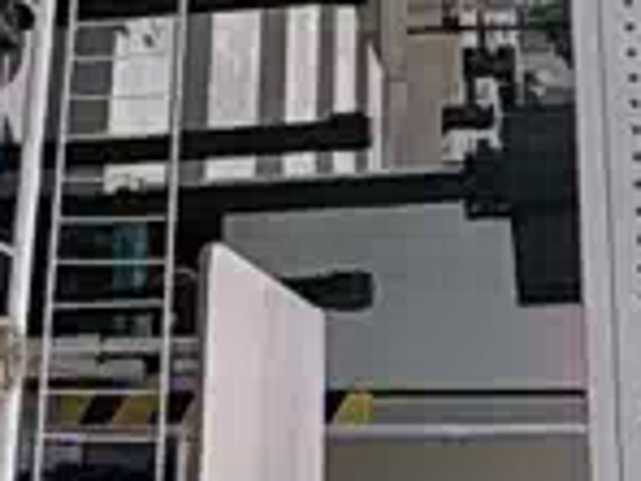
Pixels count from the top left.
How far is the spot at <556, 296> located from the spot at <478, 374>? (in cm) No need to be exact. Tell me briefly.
About 60cm, straight-line.
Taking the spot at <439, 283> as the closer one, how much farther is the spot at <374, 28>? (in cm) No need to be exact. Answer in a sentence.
It's 405cm deeper.
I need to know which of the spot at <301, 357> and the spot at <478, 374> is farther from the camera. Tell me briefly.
Looks like the spot at <478, 374>.
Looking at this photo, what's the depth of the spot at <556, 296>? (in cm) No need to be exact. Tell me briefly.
About 155cm.
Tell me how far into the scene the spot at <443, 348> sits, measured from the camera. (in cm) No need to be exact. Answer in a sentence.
The depth is 214cm.
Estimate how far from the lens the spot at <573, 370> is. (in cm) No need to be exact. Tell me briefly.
Roughly 206cm from the viewpoint.
